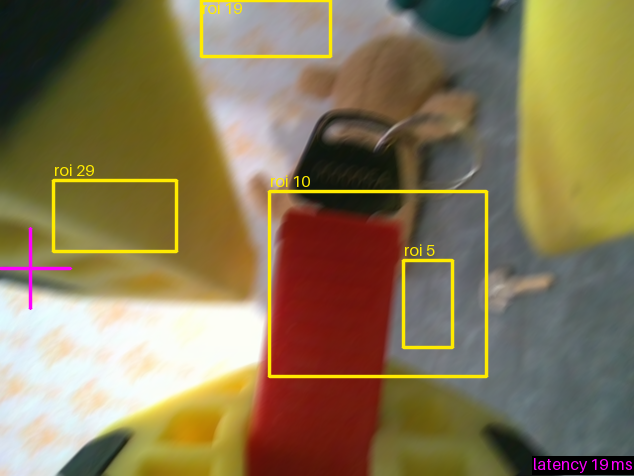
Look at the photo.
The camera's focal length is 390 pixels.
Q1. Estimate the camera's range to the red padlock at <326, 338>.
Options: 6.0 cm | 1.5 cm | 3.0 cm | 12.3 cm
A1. 6.0 cm

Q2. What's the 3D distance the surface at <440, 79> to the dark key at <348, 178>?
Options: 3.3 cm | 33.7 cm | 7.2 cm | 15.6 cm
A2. 33.7 cm

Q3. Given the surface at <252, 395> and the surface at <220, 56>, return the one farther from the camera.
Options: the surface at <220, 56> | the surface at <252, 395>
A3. the surface at <220, 56>

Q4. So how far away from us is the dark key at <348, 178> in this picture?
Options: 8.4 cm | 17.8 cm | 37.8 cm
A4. 8.4 cm

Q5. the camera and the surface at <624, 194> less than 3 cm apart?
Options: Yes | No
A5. No

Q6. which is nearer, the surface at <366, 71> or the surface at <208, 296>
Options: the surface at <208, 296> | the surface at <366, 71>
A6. the surface at <208, 296>

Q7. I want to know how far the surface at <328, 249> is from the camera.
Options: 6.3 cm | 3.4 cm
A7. 6.3 cm

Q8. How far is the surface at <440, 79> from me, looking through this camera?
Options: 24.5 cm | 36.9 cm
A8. 36.9 cm

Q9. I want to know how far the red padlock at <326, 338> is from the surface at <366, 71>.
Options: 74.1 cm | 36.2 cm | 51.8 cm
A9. 36.2 cm

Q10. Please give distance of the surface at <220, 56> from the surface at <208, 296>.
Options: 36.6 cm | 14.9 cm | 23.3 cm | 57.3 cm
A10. 57.3 cm

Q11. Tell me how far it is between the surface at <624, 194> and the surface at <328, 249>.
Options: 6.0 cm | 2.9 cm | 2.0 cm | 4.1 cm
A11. 4.1 cm

